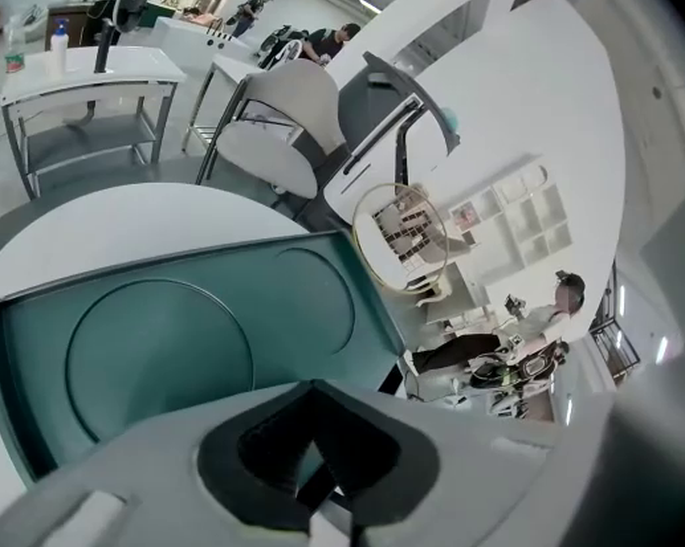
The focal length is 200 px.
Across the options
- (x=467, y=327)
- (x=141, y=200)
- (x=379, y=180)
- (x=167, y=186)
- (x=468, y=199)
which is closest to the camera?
(x=141, y=200)

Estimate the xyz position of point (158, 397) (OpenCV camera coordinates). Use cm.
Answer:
(-10.5, 7.3, 7.4)

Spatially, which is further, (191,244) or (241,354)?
(191,244)

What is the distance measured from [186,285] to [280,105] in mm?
1014

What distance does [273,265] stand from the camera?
135 millimetres

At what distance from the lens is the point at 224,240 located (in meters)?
0.187

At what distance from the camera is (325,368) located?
0.130 metres

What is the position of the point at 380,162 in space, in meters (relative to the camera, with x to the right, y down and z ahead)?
(0.226, -0.621, 1.050)

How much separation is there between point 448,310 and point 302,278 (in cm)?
230.8

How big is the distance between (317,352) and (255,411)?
2.70 inches

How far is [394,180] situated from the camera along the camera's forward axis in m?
1.095

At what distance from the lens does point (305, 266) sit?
0.149 metres

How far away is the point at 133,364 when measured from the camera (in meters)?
0.072

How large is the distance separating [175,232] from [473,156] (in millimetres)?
2637

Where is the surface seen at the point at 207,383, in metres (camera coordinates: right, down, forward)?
(-0.079, 0.066, 0.092)

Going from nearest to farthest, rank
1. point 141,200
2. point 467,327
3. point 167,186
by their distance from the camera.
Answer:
point 141,200
point 167,186
point 467,327

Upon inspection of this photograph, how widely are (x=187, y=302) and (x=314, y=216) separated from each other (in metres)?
1.267

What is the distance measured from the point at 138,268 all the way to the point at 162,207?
0.099 metres

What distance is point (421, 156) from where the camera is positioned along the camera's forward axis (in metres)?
1.018

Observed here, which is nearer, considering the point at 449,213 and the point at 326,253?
the point at 326,253

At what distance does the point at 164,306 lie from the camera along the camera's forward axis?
9.2cm

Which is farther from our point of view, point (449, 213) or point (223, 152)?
point (449, 213)

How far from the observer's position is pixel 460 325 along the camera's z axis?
2.293 m
